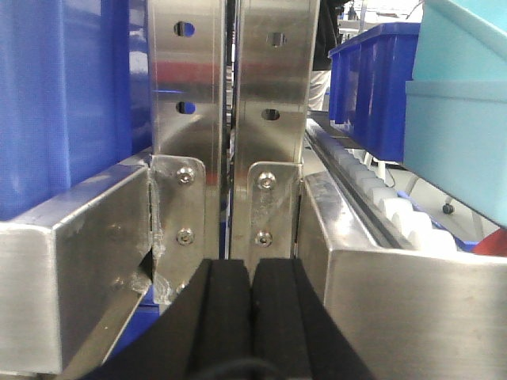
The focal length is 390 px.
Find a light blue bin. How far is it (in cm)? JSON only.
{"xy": [455, 130], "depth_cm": 33.0}
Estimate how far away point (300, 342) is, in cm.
7.2
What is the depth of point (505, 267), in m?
0.15
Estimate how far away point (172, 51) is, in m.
0.24
